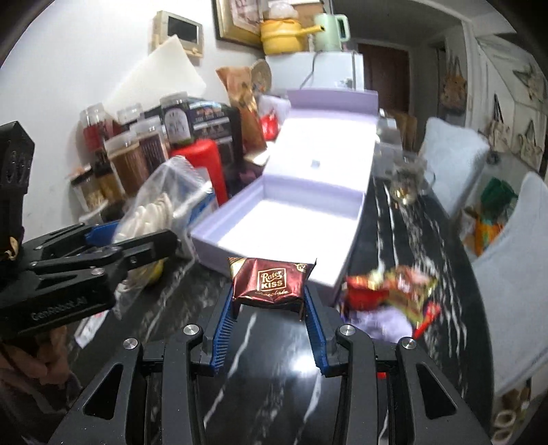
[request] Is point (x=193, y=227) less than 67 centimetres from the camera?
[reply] yes
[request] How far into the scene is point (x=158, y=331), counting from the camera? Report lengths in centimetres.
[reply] 23.7 centimetres
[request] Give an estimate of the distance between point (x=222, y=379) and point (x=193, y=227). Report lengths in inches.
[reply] 9.3 inches
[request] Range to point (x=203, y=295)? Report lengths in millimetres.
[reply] 285 millimetres
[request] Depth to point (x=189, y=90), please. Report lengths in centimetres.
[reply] 51.2 centimetres
